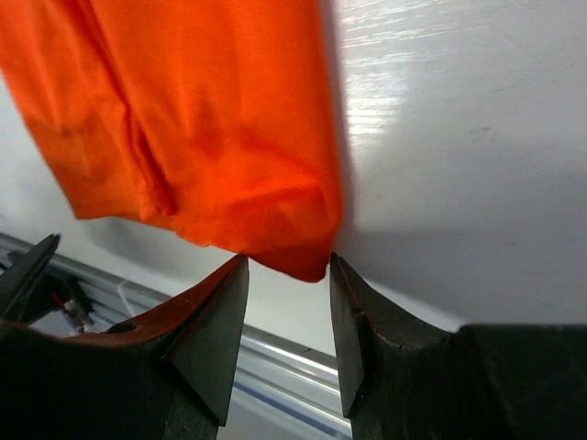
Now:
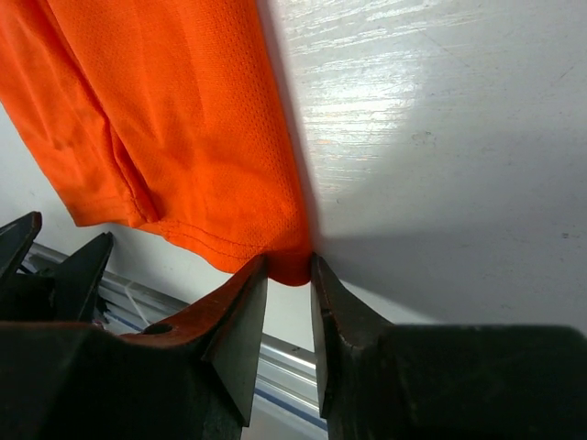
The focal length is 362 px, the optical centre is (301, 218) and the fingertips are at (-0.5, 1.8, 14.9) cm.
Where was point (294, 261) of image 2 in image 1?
[320, 258]
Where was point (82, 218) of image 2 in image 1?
[81, 211]
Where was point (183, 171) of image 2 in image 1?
[209, 162]
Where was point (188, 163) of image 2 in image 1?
[215, 154]
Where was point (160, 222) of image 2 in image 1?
[174, 216]
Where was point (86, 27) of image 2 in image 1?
[121, 7]
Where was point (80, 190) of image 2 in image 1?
[84, 181]
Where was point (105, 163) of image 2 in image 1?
[122, 152]
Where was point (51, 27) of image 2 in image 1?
[79, 6]
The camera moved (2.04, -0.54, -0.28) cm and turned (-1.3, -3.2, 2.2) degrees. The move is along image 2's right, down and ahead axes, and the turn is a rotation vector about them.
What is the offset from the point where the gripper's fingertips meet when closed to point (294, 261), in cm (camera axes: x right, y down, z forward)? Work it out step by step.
In image 1: (320, 258)
Lens distortion: small
Corrected for the turn = (320, 258) rotated by (1.3, 3.2, -2.2) degrees = (342, 249)
Shift in x = 342 - 294 = 48 px
Pixels from centre = 342 - 301 = 41 px
Depth = (focal length · move right - pixels from centre · move ahead) / shift = (362 · 2.04 - 41 · (-0.28)) / 48 = (738.48 - (-11.48)) / 48 = 749.96 / 48 = 15.6 cm
Right of the camera = (x - centre x) · depth / focal length = (294 - 301) · 15.6 / 362 = -0.3 cm
Down from the camera = (y - centre y) · depth / focal length = (261 - 218) · 15.6 / 362 = 1.9 cm
Offset = (right, down, depth) - fingertips = (-0.3, 1.9, 15.6) - (-0.5, 1.8, 14.9) = (0.2, 0.1, 0.7) cm
Between the fingers? yes
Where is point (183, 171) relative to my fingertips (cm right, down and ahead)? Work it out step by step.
In image 1: (209, 162)
Lens distortion: small
Corrected for the turn = (209, 162) rotated by (1.3, 3.2, -2.2) degrees = (228, 157)
Shift in x = 228 - 183 = 45 px
Pixels from centre = 228 - 301 = -73 px
Depth = (focal length · move right - pixels from centre · move ahead) / shift = (362 · 2.04 - (-73) · (-0.28)) / 45 = (738.48 - 20.44) / 45 = 718.04 / 45 = 16.0 cm
Right of the camera = (x - centre x) · depth / focal length = (183 - 301) · 16.0 / 362 = -5.2 cm
Down from the camera = (y - centre y) · depth / focal length = (171 - 218) · 16.0 / 362 = -2.1 cm
Offset = (right, down, depth) - fingertips = (-5.2, -2.1, 16.0) - (-0.5, 1.8, 14.9) = (-4.7, -3.9, 1.1) cm
Between the fingers? no
